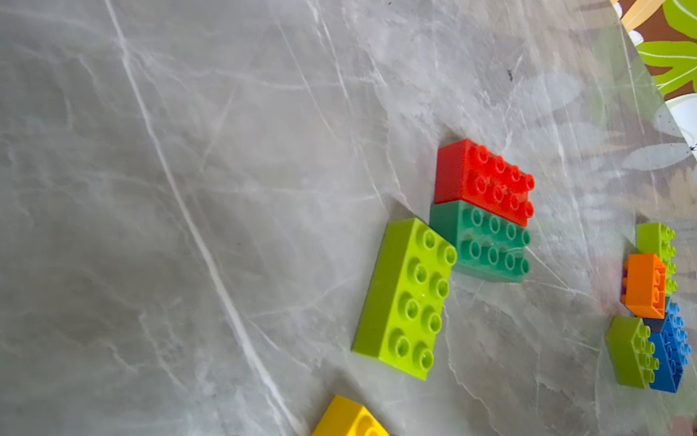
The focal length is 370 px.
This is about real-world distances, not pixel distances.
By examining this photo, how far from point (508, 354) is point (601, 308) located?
15.0 cm

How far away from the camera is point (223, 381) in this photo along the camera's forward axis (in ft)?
0.430

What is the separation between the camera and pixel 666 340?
370 mm

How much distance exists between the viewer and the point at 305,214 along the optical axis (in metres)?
0.164

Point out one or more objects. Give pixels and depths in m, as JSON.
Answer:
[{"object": "red brick", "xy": [481, 180], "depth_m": 0.213}]

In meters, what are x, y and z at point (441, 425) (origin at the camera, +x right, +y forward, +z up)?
(0.050, 0.202, -0.106)

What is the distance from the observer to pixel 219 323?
5.25 inches

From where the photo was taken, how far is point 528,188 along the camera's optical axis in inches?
9.45

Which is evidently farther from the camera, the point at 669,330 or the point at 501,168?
the point at 669,330

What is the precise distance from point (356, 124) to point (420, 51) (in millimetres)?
70

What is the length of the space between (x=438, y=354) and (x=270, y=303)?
108 millimetres

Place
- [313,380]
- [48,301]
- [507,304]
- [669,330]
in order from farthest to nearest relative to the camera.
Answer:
[669,330] → [507,304] → [313,380] → [48,301]

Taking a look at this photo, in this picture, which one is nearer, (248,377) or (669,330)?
(248,377)

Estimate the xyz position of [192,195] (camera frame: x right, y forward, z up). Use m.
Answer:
(-0.058, 0.134, 0.008)

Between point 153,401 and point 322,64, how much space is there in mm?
150

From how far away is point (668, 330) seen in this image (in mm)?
380

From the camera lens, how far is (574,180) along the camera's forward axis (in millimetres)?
336

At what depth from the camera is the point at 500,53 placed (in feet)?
0.926
